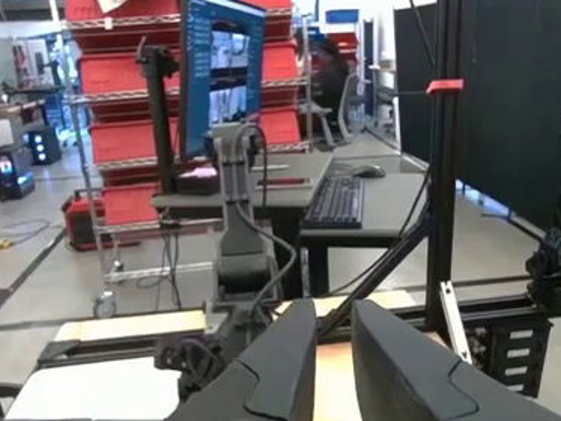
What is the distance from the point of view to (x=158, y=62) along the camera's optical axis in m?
1.35

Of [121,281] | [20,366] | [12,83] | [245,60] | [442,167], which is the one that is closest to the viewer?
[442,167]

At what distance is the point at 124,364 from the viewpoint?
0.81 m

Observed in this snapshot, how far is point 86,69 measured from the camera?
2.56m

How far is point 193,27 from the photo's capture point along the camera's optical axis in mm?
1249

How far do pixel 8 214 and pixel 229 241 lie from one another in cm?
475.9

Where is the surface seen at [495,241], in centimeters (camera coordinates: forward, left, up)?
(356.9, -160.1, -23.1)

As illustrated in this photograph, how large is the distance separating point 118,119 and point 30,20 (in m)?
4.21

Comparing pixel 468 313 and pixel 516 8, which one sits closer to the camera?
pixel 468 313

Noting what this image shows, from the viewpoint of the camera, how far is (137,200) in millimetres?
2730

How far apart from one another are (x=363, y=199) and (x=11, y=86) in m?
5.61

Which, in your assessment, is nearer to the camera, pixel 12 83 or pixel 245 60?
pixel 245 60

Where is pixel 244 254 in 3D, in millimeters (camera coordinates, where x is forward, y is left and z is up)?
(617, 45, -57)

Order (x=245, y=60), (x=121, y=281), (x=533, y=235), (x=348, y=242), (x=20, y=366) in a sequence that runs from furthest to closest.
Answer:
(x=533, y=235), (x=121, y=281), (x=20, y=366), (x=245, y=60), (x=348, y=242)

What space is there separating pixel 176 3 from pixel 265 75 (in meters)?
0.56

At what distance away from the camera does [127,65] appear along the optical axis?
257.6cm

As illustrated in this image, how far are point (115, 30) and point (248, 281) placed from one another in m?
2.24

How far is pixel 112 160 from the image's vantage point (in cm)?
262.3

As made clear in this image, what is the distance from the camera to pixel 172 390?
0.75 m

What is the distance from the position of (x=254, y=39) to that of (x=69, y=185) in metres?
4.49

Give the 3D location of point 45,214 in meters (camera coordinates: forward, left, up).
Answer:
(4.593, 2.182, -0.041)

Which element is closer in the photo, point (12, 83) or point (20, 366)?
point (20, 366)

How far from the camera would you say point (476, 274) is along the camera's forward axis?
3.08 meters
